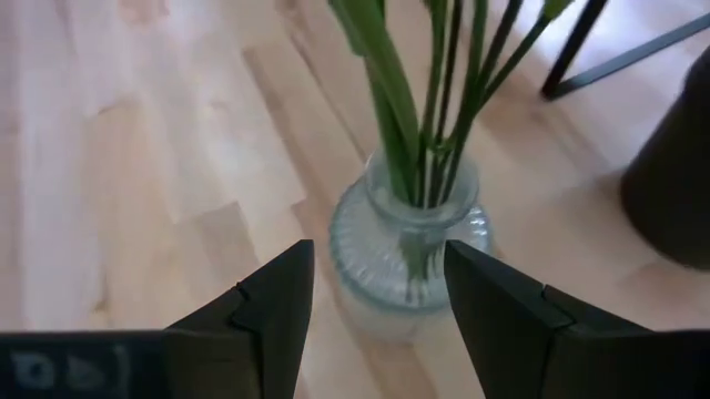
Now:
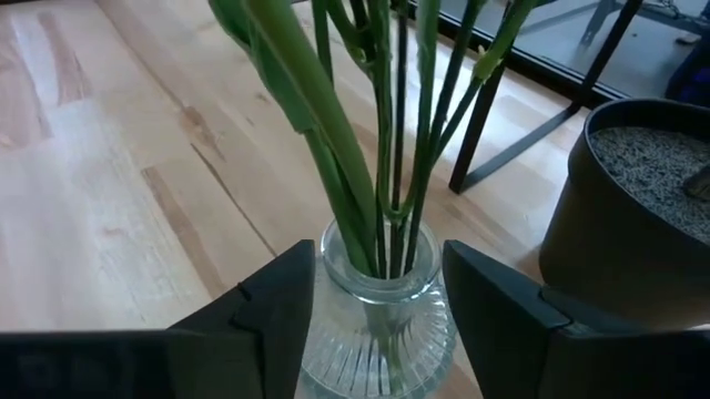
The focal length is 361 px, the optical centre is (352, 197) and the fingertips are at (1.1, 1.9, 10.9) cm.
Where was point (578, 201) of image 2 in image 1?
[685, 123]
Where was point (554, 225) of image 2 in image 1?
[648, 147]
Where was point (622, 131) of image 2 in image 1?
out of view
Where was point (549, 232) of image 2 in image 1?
[641, 152]
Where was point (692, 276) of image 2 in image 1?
out of view
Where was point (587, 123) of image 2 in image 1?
out of view
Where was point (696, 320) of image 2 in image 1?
out of view
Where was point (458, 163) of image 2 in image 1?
[555, 68]
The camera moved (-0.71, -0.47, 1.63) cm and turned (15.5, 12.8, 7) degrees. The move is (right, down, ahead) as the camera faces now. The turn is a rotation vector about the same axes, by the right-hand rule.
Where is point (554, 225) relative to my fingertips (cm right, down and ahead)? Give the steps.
Same point in image 1: (648, 147)
Lens distortion: small
Without the rotation = (648, 147) rotated by (-15.5, -12.8, -7) degrees = (529, 219)
Shift in x = 529 - 554 = -25 px
Pixels from centre = 529 - 352 = 177 px
Depth = (focal length · move right - pixels from centre · move ahead) / shift = (361 · (-0.71) - 177 · 1.63) / (-25) = (-256.31 - 288.51) / (-25) = -544.82 / (-25) = 21.8 cm
Right of the camera = (x - centre x) · depth / focal length = (554 - 352) · 21.8 / 361 = 12.2 cm
Down from the camera = (y - centre y) · depth / focal length = (225 - 197) · 21.8 / 361 = 1.7 cm
From the fingertips = (right, down, depth) - fingertips = (12.2, 1.7, 21.8) - (1.1, 1.9, 10.9) = (11.1, -0.2, 10.9) cm
Between the fingers? no
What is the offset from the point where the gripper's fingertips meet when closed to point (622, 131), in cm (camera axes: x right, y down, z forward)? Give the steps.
Same point in image 1: out of view, so can't triangulate
Estimated depth ≈ 21.0 cm
Right of the camera ≈ 16.0 cm
Down from the camera ≈ -3.9 cm
From the fingertips = (right, down, depth) - fingertips = (16.0, -3.9, 21.0) - (1.1, 1.9, 10.9) = (14.9, -5.8, 10.1) cm
Between the fingers? no
